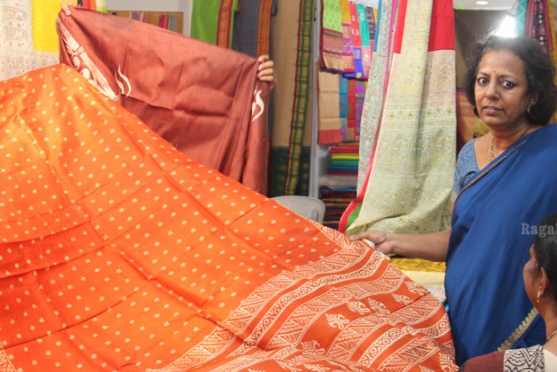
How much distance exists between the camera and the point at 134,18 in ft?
17.3

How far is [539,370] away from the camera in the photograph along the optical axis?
137 cm

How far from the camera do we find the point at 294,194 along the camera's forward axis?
4.89 meters

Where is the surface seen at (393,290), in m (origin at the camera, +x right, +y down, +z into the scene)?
(0.34, 0.31, 2.14)

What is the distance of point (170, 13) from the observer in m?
5.25

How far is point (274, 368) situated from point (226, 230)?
0.64m

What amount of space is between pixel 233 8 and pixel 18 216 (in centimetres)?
312

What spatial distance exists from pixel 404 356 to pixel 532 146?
76cm

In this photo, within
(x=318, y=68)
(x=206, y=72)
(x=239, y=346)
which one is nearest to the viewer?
(x=239, y=346)

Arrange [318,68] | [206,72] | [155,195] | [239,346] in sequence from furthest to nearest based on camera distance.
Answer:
1. [318,68]
2. [206,72]
3. [155,195]
4. [239,346]

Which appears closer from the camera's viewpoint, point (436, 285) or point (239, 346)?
point (239, 346)

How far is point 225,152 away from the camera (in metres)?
2.92

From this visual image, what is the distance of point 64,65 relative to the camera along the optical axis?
2549 millimetres

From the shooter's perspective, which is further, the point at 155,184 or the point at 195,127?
the point at 195,127

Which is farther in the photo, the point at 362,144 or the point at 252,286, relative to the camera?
the point at 362,144

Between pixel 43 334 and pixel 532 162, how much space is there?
142 centimetres

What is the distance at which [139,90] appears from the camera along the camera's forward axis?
2.77 meters

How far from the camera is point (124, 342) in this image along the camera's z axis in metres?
1.84

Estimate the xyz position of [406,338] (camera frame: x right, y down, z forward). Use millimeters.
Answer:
(332, 397, 1855)

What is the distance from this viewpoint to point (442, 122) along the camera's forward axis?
10.0ft

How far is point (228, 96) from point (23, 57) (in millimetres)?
813

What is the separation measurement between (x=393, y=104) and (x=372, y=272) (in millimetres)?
1102

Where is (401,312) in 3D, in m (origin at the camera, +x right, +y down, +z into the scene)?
(0.35, 0.36, 2.05)
